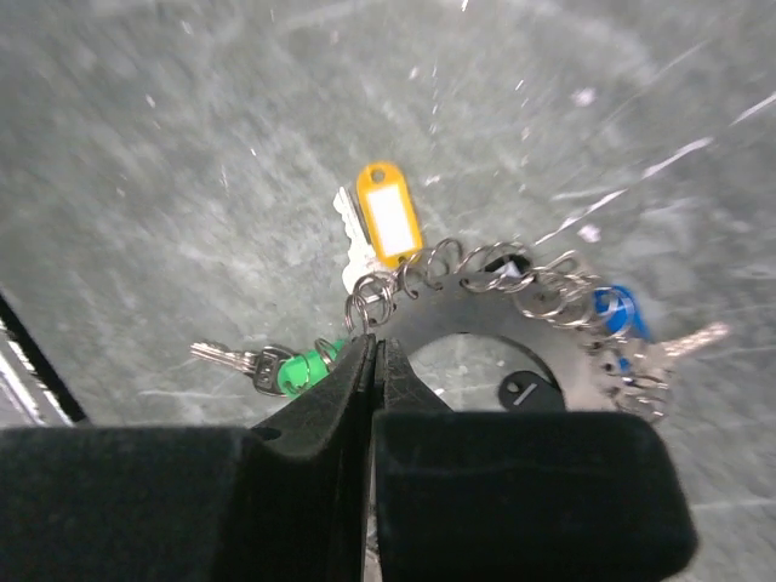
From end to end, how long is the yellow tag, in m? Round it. 0.05 metres
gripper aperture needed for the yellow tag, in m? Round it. 0.02 metres
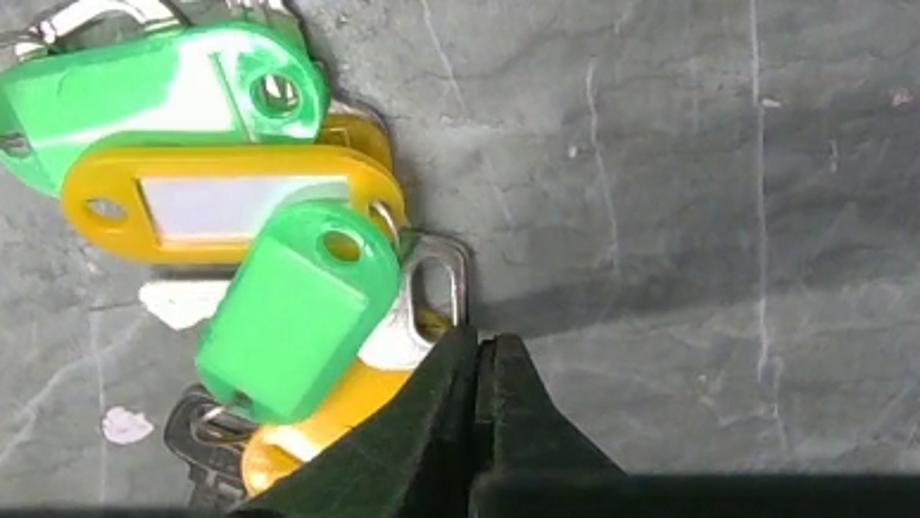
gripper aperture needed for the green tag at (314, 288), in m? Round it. 0.02 metres
